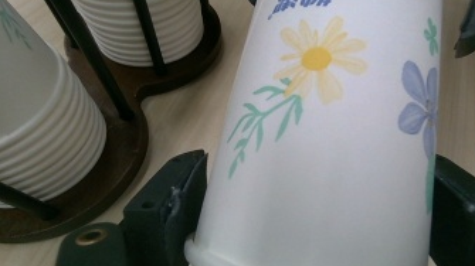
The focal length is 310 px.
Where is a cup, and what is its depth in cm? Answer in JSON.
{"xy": [329, 156], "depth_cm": 5.1}
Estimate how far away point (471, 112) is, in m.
0.22
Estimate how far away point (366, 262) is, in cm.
4.9
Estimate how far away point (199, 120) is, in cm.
19.7
